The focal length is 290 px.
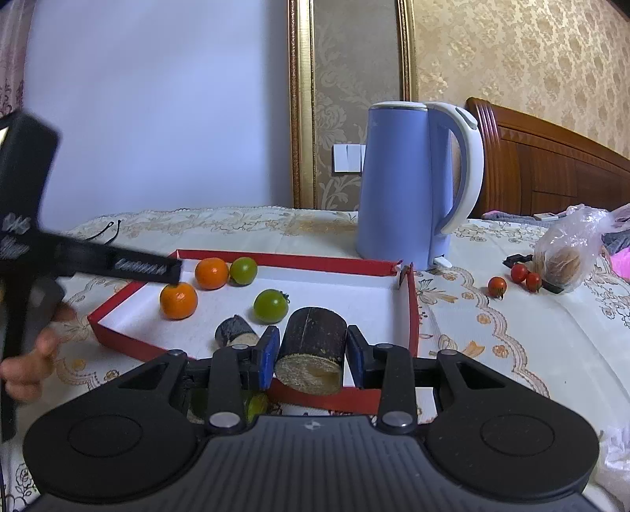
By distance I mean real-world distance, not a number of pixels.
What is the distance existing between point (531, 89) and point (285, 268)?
51.34 inches

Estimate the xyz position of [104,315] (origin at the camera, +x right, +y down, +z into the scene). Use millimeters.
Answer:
(-231, 60, 267)

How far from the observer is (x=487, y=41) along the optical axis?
0.749m

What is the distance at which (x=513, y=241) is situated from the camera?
49.1cm

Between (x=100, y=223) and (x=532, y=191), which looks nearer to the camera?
(x=100, y=223)

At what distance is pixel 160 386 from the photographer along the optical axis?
0.065 metres

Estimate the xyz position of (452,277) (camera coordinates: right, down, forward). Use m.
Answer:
(0.195, 0.022, 0.376)

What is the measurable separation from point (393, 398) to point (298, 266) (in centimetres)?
30.6

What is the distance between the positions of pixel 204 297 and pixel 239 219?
1.057 ft

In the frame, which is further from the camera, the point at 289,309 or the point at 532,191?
the point at 532,191

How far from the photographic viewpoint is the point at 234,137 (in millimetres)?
920

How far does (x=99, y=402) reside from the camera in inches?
2.04

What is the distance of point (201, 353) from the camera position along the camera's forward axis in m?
0.255

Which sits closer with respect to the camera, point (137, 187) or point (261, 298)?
point (261, 298)

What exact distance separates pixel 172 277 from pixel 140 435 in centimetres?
15.8

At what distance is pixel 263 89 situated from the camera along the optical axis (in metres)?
0.856

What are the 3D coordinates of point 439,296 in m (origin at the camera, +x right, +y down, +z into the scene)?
(0.156, 0.042, 0.334)

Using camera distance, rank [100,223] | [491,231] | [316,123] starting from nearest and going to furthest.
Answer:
[491,231], [100,223], [316,123]

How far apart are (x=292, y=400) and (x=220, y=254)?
9.72 inches

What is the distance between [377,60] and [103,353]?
0.996 m

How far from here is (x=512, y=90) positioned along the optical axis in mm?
833

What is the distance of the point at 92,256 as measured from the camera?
129mm

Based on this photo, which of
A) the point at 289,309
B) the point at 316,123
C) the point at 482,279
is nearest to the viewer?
the point at 289,309
